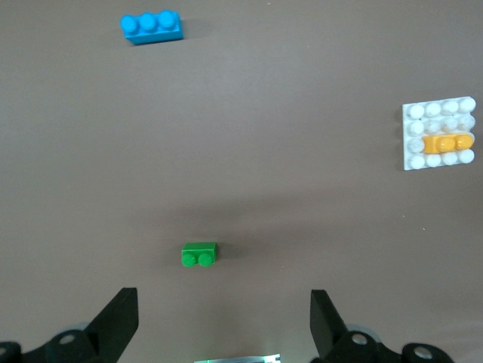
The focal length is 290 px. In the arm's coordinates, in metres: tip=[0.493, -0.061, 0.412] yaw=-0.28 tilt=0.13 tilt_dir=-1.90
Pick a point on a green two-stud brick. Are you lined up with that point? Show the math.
Green two-stud brick: pixel (198, 252)
Where the gripper would land: (239, 170)
Gap right in the picture ≈ -0.079 m
Gap up in the picture ≈ -0.148 m
Picture right, in the arm's axes = (cos(yaw), sin(yaw)) = (cos(-0.28), sin(-0.28)) = (0.961, -0.276)
Picture up, in the arm's axes = (-sin(yaw), cos(yaw)) = (0.276, 0.961)
Move = gap right · picture right + gap up · picture up = -0.079 · (0.961, -0.276) + (-0.148) · (0.276, 0.961) = (-0.117, -0.120) m
Target = tip + move = (0.493, -0.061) + (-0.117, -0.120) = (0.376, -0.181) m
Distance to move = √((-0.117)² + (-0.120)²) = 0.168 m
Lined up (within 0.02 m)? 0.168 ≥ 0.02, so no
